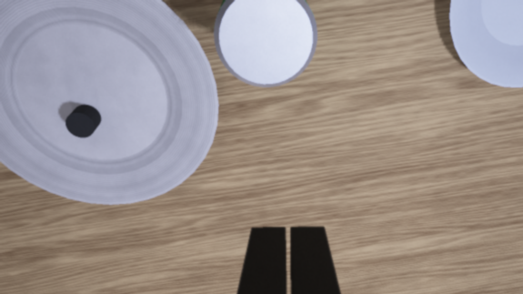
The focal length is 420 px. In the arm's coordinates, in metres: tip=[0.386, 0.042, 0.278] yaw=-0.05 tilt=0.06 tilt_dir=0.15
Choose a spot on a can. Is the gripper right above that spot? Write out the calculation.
Can: at (266, 39)
Spot straight below the gripper: (267, 47)
Gap right in the picture ≈ 0.000 m
Gap up in the picture ≈ 0.005 m
Picture right, in the arm's axes = (cos(yaw), sin(yaw)) = (cos(-0.05), sin(-0.05)) = (0.999, -0.050)
Picture up, in the arm's axes = (-sin(yaw), cos(yaw)) = (0.050, 0.999)
Move = gap right × picture right + gap up × picture up = 0.000 × (0.999, -0.050) + 0.005 × (0.050, 0.999) = (0.000, 0.005) m
Target = tip + move = (0.386, 0.042) + (0.000, 0.005) = (0.386, 0.047) m
Length of the move = √(0.000² + 0.005²) = 0.005 m
Lined up (within 0.02 m)? 0.005 < 0.02, so yes
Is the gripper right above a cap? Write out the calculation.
Cap: at (83, 121)
Spot straight below the gripper: (267, 47)
Gap right in the picture ≈ -0.180 m
Gap up in the picture ≈ -0.089 m
Picture right, in the arm's axes = (cos(yaw), sin(yaw)) = (cos(-0.05), sin(-0.05)) = (0.999, -0.050)
Picture up, in the arm's axes = (-sin(yaw), cos(yaw)) = (0.050, 0.999)
Move = gap right × picture right + gap up × picture up = -0.180 × (0.999, -0.050) + (-0.089) × (0.050, 0.999) = (-0.184, -0.080) m
Target = tip + move = (0.386, 0.042) + (-0.184, -0.080) = (0.202, -0.038) m
Length of the move = √((-0.184)² + (-0.080)²) = 0.201 m
Lined up (within 0.02 m)? 0.201 ≥ 0.02, so no
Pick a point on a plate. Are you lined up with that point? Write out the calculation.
Plate: at (111, 76)
Spot straight below the gripper: (267, 47)
Gap right in the picture ≈ -0.151 m
Gap up in the picture ≈ -0.052 m
Picture right, in the arm's axes = (cos(yaw), sin(yaw)) = (cos(-0.05), sin(-0.05)) = (0.999, -0.050)
Picture up, in the arm's axes = (-sin(yaw), cos(yaw)) = (0.050, 0.999)
Move = gap right × picture right + gap up × picture up = -0.151 × (0.999, -0.050) + (-0.052) × (0.050, 0.999) = (-0.153, -0.044) m
Target = tip + move = (0.386, 0.042) + (-0.153, -0.044) = (0.233, -0.002) m
Length of the move = √((-0.153)² + (-0.044)²) = 0.159 m
Lined up (within 0.02 m)? 0.159 ≥ 0.02, so no
